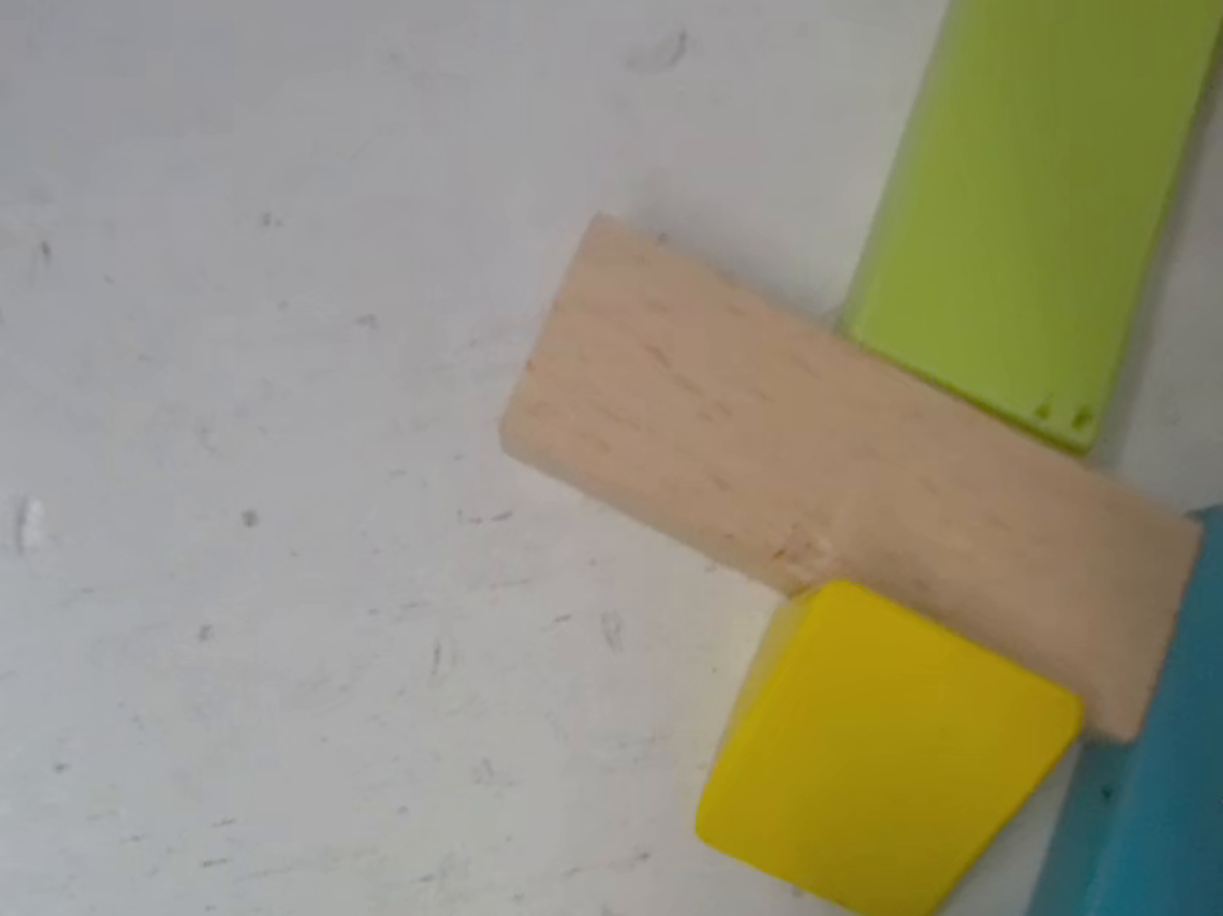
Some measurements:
* **the small yellow block located at (886, 749) width, estimated (centimetres):** 3
* **depth of the small yellow block located at (886, 749) (centimetres):** 12
